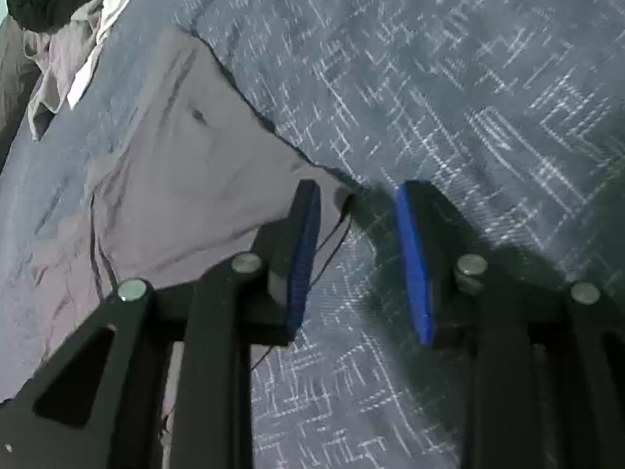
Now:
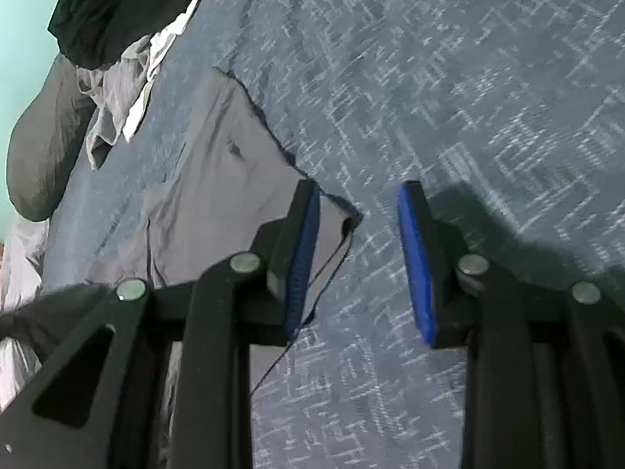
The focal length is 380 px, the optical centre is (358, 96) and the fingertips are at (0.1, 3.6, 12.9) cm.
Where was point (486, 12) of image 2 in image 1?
out of view
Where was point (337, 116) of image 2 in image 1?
[329, 76]
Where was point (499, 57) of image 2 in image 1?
[534, 17]
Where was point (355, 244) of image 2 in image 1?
[357, 225]
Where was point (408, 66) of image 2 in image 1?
[418, 24]
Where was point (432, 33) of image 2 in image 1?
out of view
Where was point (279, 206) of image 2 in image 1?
[255, 179]
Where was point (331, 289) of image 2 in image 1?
[325, 280]
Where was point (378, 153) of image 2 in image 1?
[386, 119]
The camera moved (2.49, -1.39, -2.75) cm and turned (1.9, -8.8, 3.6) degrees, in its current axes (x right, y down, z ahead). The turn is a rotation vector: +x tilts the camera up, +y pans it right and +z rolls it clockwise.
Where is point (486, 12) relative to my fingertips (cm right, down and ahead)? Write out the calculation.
In image 1: out of view, so can't triangulate
Estimated depth ≈ 15.8 cm
Right of the camera ≈ 5.7 cm
Down from the camera ≈ -3.7 cm
Offset = (right, down, depth) - fingertips = (5.7, -3.7, 15.8) - (0.1, 3.6, 12.9) = (5.6, -7.3, 2.9) cm
Between the fingers? no
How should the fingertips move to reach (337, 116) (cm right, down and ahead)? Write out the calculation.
In image 1: (329, 76)
Lens distortion: small
Without the rotation = (329, 76) rotated by (-1.9, 8.8, -3.6) degrees = (387, 89)
Shift in x = 387 - 337 = 50 px
Pixels from centre = 387 - 358 = 29 px
Depth = (focal length × move right - pixels from centre × move ahead) / shift = (380 × 2.49 - 29 × (-2.75)) / 50 = (946.2 - (-79.75)) / 50 = 1025.95 / 50 = 20.5 cm
Right of the camera = (x - centre x) × depth / focal length = (337 - 358) × 20.5 / 380 = -1.1 cm
Down from the camera = (y - centre y) × depth / focal length = (116 - 96) × 20.5 / 380 = 1.1 cm
Offset = (right, down, depth) - fingertips = (-1.1, 1.1, 20.5) - (0.1, 3.6, 12.9) = (-1.2, -2.5, 7.6) cm
Between the fingers? no
